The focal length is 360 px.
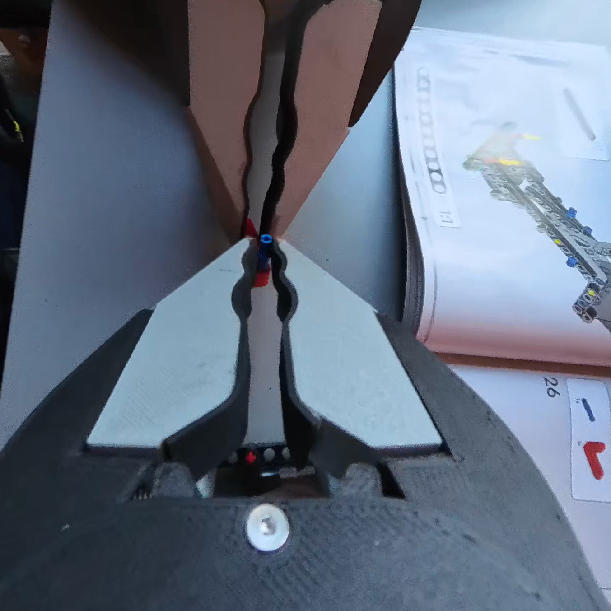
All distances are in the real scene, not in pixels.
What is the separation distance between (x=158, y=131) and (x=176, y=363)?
165 mm

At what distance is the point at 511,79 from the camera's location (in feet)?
0.722

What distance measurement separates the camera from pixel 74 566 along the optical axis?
0.150 ft

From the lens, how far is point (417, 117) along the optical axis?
205mm

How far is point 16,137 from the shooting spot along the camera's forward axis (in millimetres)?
375

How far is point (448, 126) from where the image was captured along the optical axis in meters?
0.206

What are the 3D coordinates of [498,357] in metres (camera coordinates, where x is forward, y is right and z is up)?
(0.186, 0.088, -0.022)

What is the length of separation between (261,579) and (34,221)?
20.1 centimetres

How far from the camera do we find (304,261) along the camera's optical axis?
11.8 centimetres

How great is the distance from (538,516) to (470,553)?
0.016 m

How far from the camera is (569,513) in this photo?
18.9 cm

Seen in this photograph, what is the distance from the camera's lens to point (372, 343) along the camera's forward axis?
9.0 centimetres

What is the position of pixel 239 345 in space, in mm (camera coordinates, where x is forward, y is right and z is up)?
(85, -17, -9)

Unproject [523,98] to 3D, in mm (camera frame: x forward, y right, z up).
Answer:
(219, 124, 123)

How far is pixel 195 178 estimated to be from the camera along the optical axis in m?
0.188
